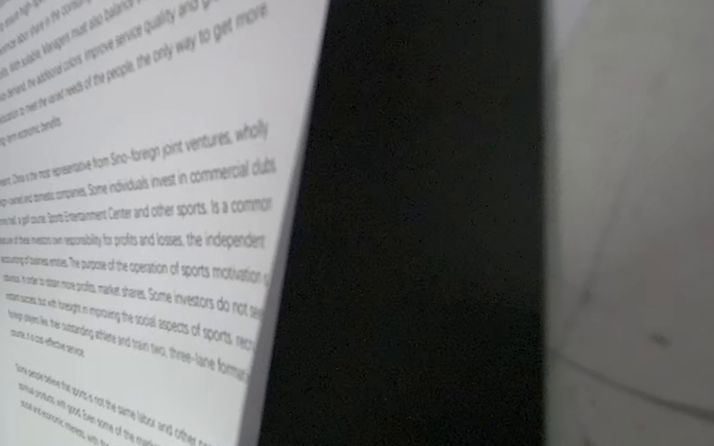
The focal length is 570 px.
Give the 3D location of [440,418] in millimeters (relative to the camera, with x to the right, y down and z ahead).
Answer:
(12, 28, 91)

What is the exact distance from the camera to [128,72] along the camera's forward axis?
0.415 feet

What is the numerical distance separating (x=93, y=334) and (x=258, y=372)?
6.6 cm

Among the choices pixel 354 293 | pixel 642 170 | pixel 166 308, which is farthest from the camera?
pixel 166 308

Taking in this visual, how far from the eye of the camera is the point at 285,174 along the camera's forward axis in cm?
10.3

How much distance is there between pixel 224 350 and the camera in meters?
0.118

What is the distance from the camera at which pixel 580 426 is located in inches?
3.21

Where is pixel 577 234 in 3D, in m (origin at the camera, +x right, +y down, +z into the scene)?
(0.026, 0.002, 0.080)

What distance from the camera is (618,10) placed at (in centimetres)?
7.5

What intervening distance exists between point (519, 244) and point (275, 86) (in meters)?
0.048

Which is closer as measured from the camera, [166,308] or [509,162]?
[509,162]

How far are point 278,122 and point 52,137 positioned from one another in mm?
87

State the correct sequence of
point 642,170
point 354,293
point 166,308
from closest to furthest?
point 642,170, point 354,293, point 166,308

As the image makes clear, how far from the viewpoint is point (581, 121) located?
0.078m

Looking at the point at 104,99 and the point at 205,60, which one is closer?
the point at 205,60

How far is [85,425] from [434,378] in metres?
0.120

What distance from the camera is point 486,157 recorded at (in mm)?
84

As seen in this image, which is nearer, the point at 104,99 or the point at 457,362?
the point at 457,362

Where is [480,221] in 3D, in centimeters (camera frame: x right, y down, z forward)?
(1.6, 0.0, 8.5)

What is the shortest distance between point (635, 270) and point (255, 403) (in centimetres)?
7.2

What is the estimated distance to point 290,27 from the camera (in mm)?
99

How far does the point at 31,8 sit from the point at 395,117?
122 mm

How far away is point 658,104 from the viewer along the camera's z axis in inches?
2.90
